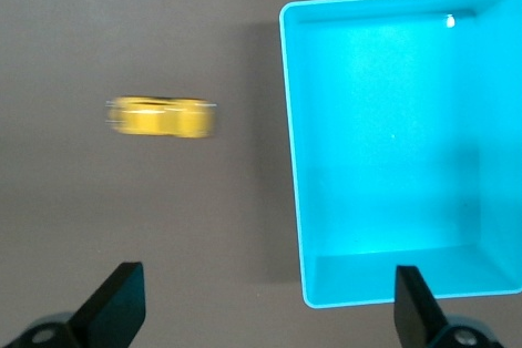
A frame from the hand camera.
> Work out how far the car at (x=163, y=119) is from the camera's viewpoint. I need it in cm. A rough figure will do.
Somewhere near 51 cm.
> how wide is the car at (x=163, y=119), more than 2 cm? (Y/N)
Y.
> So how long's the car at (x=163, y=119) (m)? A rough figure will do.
I make the car at (x=163, y=119) about 0.13 m.
